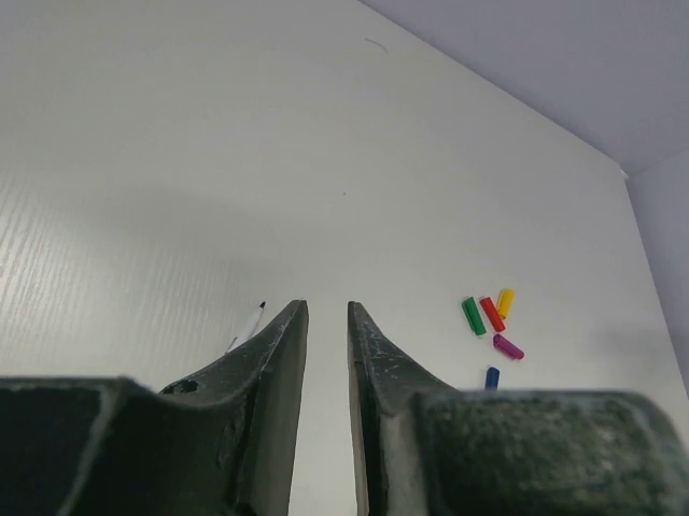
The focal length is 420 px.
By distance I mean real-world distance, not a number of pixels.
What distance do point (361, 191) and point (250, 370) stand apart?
1.211 ft

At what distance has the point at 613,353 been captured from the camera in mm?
587

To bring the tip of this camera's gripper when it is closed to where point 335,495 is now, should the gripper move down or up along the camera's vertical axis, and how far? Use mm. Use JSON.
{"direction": "down", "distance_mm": 159}

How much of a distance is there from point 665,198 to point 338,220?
29.09 inches

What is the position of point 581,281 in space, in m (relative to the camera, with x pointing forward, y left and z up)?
(0.611, -0.349, -0.030)

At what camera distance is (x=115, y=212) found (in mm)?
308

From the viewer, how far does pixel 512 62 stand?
0.65 metres

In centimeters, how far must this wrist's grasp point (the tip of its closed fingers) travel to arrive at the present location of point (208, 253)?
21.5

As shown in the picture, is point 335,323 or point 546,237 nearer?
point 335,323

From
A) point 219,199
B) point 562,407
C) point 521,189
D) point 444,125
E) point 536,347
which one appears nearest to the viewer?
point 562,407

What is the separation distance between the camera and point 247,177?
377 mm

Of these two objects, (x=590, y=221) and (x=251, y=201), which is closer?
(x=251, y=201)

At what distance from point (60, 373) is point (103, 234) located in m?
0.10

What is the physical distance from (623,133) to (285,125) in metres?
0.68

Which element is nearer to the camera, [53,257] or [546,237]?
[53,257]

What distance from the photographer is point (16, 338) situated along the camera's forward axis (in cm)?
25.2

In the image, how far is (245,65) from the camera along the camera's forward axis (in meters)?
0.43

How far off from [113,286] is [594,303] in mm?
616

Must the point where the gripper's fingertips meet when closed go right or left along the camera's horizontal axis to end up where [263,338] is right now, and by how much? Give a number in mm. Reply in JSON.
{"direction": "left", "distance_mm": 23}

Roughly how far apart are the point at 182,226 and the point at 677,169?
91.1 centimetres

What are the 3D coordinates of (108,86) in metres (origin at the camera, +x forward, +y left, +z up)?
(0.340, 0.192, 0.142)

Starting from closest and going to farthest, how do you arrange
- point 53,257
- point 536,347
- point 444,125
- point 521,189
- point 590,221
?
point 53,257, point 536,347, point 444,125, point 521,189, point 590,221

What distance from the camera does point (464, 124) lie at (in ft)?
1.96

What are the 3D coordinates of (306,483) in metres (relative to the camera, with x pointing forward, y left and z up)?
(0.309, 0.027, -0.164)

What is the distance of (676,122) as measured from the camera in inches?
29.15

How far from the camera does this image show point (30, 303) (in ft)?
0.86

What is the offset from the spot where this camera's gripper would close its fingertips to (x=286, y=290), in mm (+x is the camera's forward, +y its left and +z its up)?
(209, 49, -7)
